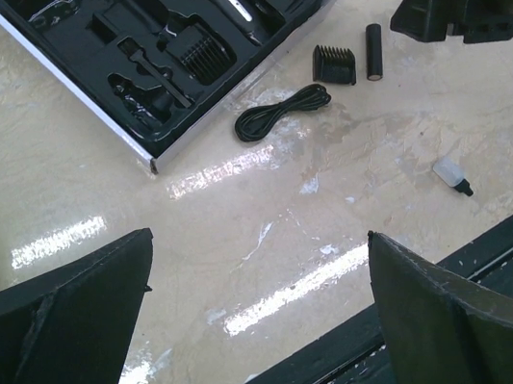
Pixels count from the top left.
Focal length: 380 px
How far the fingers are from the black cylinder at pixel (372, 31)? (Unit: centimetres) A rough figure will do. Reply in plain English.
The Euclidean distance from the gripper fingertips to the black cylinder at pixel (372, 31) is 37cm.
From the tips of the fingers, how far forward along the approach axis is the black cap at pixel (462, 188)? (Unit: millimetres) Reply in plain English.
Along the gripper's pointing direction, the black cap at pixel (462, 188) lies ahead of the fingertips by 195mm.
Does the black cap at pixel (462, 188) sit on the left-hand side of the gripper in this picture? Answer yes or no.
no
